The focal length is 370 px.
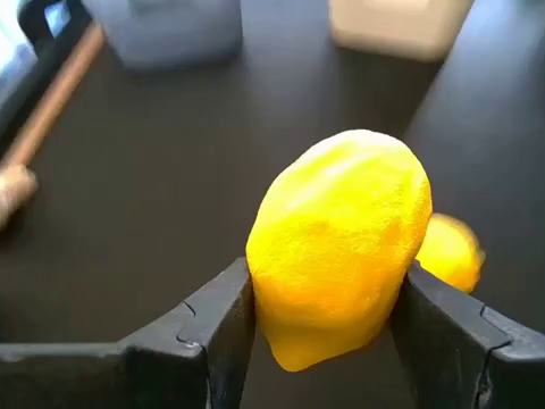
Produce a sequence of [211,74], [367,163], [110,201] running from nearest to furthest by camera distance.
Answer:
1. [367,163]
2. [110,201]
3. [211,74]

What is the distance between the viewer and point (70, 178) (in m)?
0.302

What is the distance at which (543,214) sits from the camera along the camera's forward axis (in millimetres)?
243

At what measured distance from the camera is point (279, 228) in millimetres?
86

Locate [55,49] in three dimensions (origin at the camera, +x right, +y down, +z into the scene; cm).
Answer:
(-21.3, -15.2, 37.1)

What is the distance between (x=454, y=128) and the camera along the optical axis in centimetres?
29.1

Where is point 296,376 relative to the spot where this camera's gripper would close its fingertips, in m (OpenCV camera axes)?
(-0.002, 0.078, 0.098)

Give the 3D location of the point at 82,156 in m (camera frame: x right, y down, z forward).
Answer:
(-0.158, -0.040, 0.314)

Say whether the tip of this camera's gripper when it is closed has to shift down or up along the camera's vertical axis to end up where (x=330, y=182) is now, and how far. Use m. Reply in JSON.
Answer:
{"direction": "up", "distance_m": 0.025}

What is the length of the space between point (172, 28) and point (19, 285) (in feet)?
0.780

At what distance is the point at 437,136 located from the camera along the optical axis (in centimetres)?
28.8

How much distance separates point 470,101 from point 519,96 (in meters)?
0.043

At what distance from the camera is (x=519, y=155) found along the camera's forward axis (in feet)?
0.888

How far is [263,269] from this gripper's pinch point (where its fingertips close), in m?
0.029

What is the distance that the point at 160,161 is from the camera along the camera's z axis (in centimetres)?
30.3

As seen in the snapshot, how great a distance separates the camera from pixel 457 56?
336 mm

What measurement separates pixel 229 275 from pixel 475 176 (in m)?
0.242

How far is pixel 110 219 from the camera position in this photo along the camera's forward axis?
27.7 centimetres

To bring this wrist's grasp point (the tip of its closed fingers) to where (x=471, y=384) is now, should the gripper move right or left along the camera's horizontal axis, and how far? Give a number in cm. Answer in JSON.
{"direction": "right", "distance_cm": 1.7}

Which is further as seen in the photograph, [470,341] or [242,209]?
[242,209]

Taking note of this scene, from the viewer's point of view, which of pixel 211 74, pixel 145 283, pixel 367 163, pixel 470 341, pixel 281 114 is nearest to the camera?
pixel 470 341

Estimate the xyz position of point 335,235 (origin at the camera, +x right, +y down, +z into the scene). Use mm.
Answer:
(14, 7, 82)

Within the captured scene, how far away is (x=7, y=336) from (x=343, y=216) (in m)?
0.252

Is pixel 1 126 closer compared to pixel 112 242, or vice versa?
pixel 112 242

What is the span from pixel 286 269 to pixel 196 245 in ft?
0.601

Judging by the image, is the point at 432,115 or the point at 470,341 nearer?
the point at 470,341

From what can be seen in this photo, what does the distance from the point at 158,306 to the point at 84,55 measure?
0.287m
